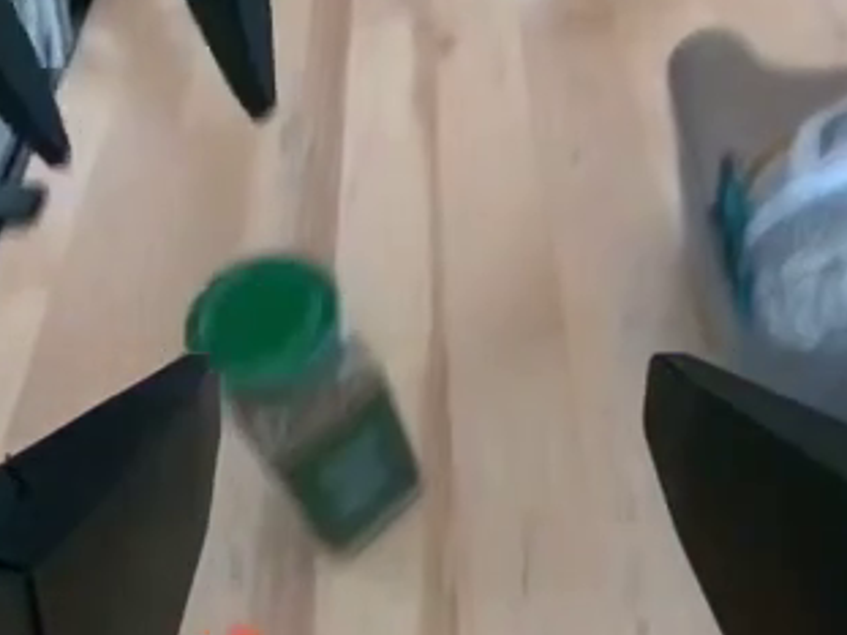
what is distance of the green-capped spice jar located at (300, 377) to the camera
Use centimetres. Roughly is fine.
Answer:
23
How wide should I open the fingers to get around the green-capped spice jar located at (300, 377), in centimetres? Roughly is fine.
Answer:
4
